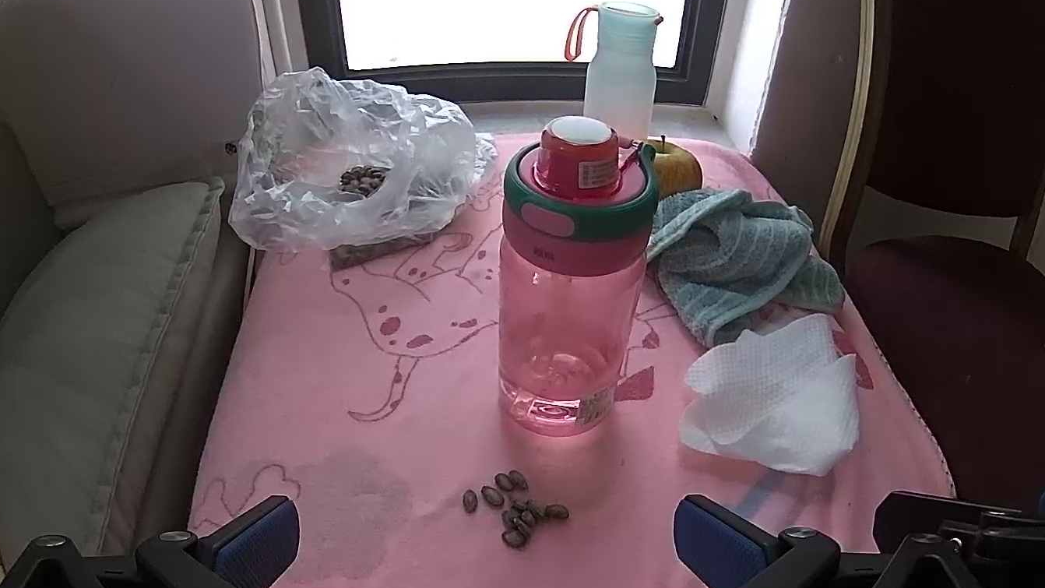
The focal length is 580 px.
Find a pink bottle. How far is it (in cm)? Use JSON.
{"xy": [570, 282], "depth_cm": 26.5}
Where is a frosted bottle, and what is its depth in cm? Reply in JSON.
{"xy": [621, 68], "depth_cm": 47.9}
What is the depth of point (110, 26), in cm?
41.7
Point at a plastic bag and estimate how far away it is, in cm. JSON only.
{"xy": [346, 165], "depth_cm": 48.8}
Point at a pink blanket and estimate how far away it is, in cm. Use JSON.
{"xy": [346, 360], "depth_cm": 38.7}
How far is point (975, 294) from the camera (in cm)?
44.8
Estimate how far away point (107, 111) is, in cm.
48.3
